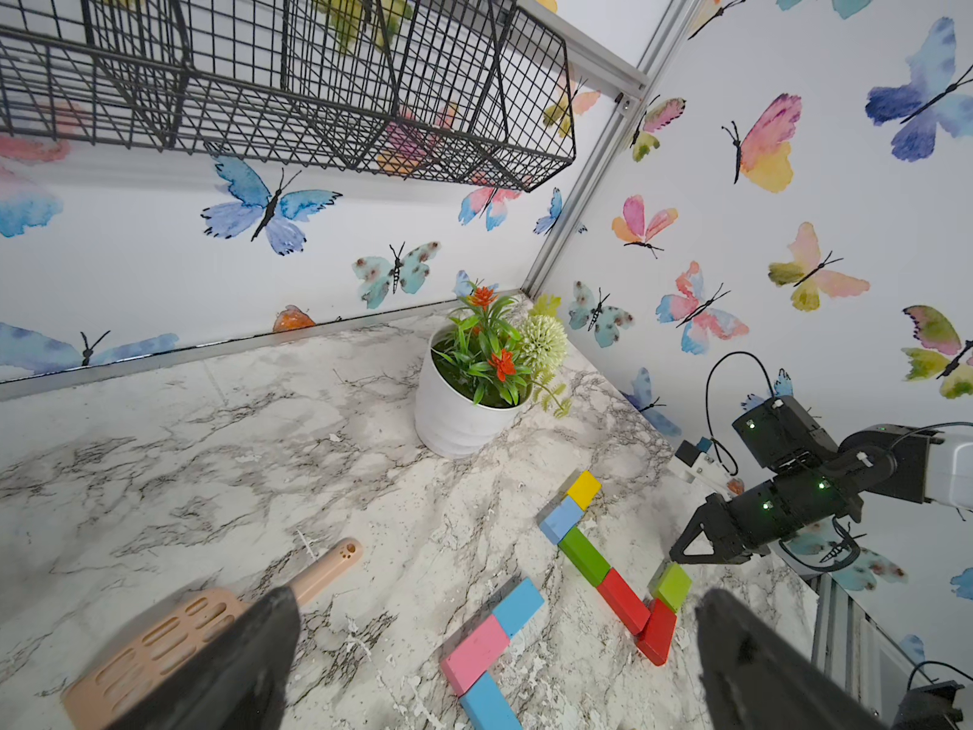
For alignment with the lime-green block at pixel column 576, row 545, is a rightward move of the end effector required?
yes
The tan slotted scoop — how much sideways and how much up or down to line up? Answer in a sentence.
Correction is 224 mm to the left and 187 mm down.
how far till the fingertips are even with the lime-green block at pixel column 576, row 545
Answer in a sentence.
I'd say 282 mm.
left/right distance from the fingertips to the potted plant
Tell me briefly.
Should be 3 mm to the left.
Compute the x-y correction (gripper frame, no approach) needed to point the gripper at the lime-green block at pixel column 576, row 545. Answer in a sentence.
The in-plane displacement from the gripper axis to the lime-green block at pixel column 576, row 545 amounts to 96 mm to the right and 301 mm down.
